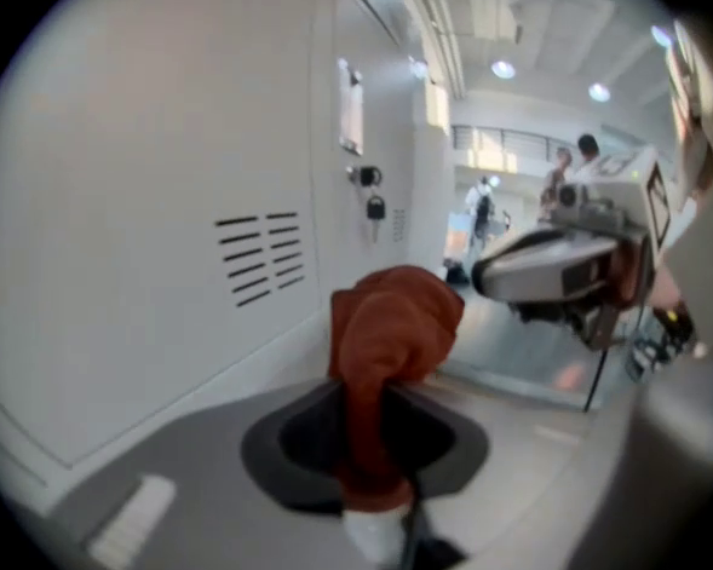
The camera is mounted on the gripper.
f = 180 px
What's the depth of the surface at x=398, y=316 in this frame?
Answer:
10.4 centimeters
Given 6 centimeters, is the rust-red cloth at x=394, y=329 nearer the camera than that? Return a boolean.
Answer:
false
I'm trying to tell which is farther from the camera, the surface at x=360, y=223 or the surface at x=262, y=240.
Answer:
the surface at x=360, y=223
